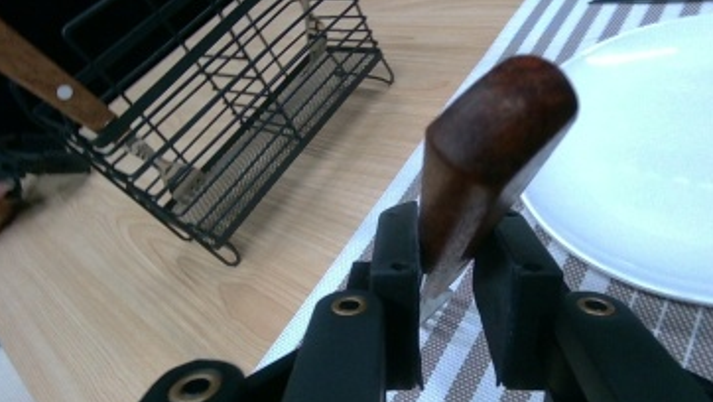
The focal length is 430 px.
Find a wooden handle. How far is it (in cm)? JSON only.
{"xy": [18, 60], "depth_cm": 16.6}
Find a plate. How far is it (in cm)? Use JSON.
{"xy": [674, 192], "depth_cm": 21.9}
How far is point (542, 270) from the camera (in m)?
0.07
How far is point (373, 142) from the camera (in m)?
0.33
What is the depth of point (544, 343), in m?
0.08
